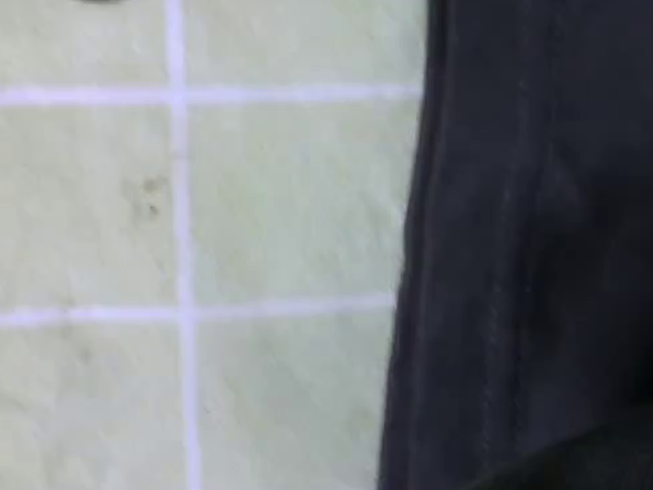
Please compute the straight-line distance between the spot at pixel (x=523, y=144) and the stitched hem near (x=531, y=137).
-> 2 mm
Could you check if the stitched hem near (x=531, y=137) is closer to the camera than 100 mm?
Options: Yes | No
-> No
Camera distance of the spot at pixel (x=524, y=213)?
Options: 214 mm | 98 mm | 466 mm
-> 214 mm
How far does the camera sit from the spot at pixel (x=233, y=84)?
Options: 390 mm | 209 mm | 727 mm
-> 209 mm
How far do you reckon the spot at pixel (x=541, y=404) is from the spot at pixel (x=233, y=84)?
Options: 81 mm | 27 mm | 139 mm | 47 mm
-> 81 mm
I'd like the distance from the camera to the spot at pixel (x=96, y=21).
Options: 326 mm | 205 mm | 521 mm
-> 205 mm
